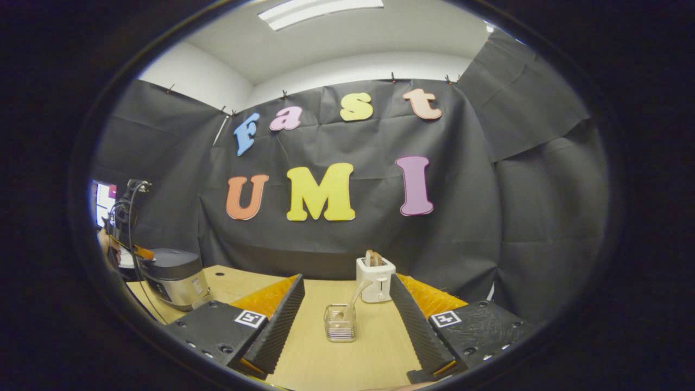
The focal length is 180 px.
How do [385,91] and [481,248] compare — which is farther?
[385,91]

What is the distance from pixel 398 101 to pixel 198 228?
164.1cm

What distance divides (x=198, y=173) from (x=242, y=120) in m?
0.61

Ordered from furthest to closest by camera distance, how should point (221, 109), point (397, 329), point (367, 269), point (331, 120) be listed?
point (221, 109)
point (331, 120)
point (367, 269)
point (397, 329)

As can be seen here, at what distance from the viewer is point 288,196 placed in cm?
92.1

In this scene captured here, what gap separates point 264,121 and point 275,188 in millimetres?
634

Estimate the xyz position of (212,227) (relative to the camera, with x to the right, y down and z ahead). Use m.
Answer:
(-0.940, 0.129, 1.004)

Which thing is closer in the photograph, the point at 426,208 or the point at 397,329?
the point at 397,329

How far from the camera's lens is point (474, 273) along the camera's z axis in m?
0.65

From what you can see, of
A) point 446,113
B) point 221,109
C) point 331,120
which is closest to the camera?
point 446,113

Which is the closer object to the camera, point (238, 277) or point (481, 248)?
point (481, 248)

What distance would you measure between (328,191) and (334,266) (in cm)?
41.2

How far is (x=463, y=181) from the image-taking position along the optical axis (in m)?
0.71

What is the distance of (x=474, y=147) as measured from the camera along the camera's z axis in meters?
0.68

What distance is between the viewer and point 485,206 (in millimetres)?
667

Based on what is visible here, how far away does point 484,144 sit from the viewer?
66.5 centimetres

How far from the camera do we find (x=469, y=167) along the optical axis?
698 mm

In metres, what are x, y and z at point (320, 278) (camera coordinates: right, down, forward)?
(-0.121, 0.378, 0.837)

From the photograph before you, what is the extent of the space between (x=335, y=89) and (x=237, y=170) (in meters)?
0.91

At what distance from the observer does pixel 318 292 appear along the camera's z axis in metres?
0.68

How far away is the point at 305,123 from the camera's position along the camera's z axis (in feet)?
3.17

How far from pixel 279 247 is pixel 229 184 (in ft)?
2.01

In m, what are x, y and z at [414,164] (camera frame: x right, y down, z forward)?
(0.330, -0.253, 0.778)
